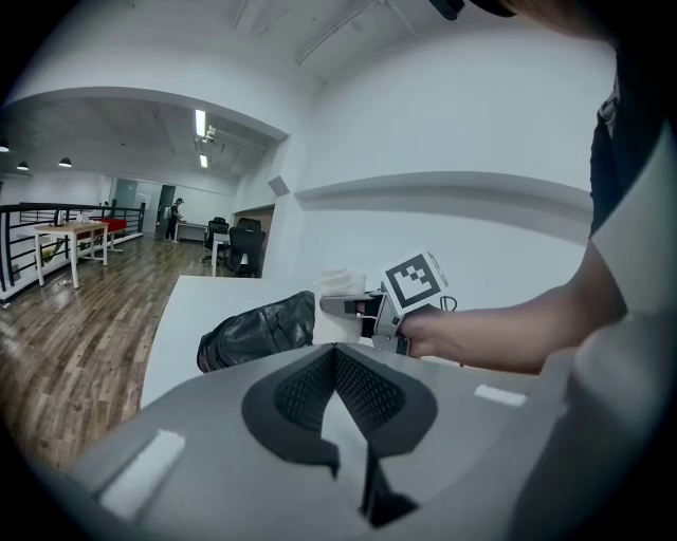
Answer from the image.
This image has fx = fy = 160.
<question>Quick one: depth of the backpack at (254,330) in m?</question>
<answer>Approximately 0.37 m.</answer>
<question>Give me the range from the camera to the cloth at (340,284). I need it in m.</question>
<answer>Approximately 0.27 m.</answer>
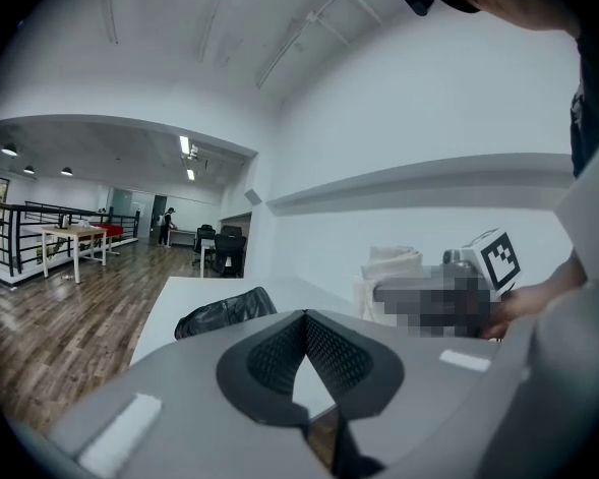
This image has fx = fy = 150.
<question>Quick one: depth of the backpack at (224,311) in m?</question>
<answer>Approximately 0.50 m.</answer>
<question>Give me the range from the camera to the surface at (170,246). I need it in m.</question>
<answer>Approximately 4.86 m.</answer>
